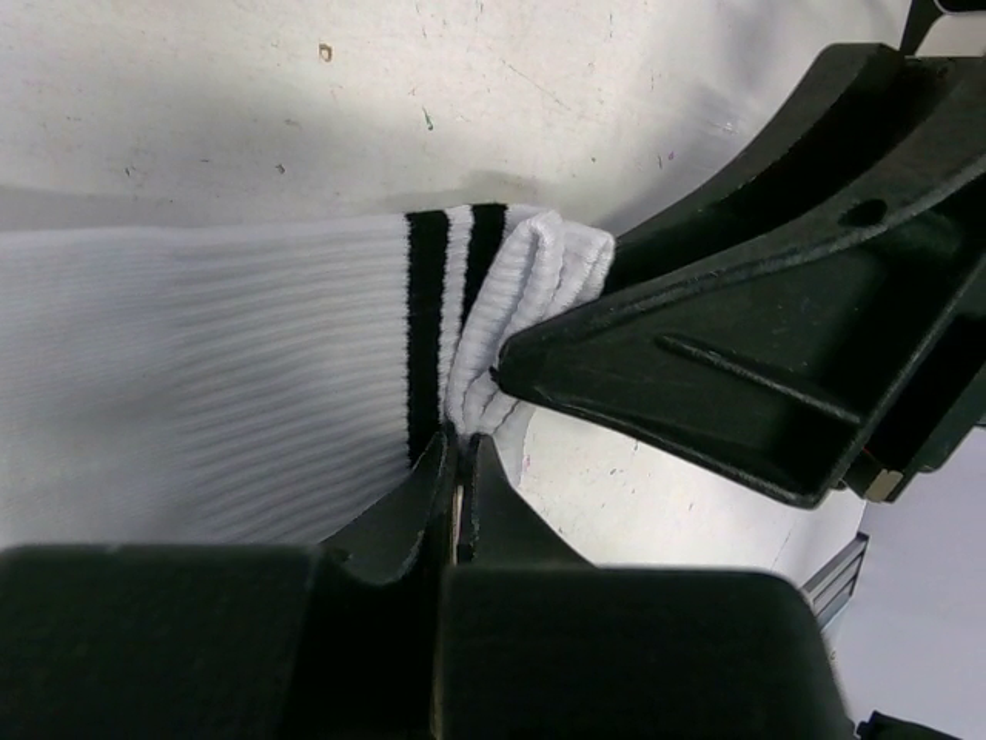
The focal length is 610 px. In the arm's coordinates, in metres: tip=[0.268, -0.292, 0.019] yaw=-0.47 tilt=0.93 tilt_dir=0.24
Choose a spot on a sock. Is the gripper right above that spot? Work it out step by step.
Sock: at (238, 384)
Going straight down, the gripper lands at: (438, 432)
Gap right in the picture ≈ -0.048 m
Gap up in the picture ≈ 0.024 m
Picture right, in the arm's axes = (cos(yaw), sin(yaw)) = (cos(-0.47), sin(-0.47)) = (0.892, -0.453)
Picture up, in the arm's axes = (-sin(yaw), cos(yaw)) = (0.453, 0.892)
Move = gap right * picture right + gap up * picture up = -0.048 * (0.892, -0.453) + 0.024 * (0.453, 0.892) = (-0.032, 0.043) m
New position = tip + move = (0.268, -0.292) + (-0.032, 0.043) = (0.236, -0.249) m
Distance to move = sqrt((-0.032)^2 + 0.043^2) = 0.054 m
Lined up (within 0.02 m)? 0.054 >= 0.02, so no
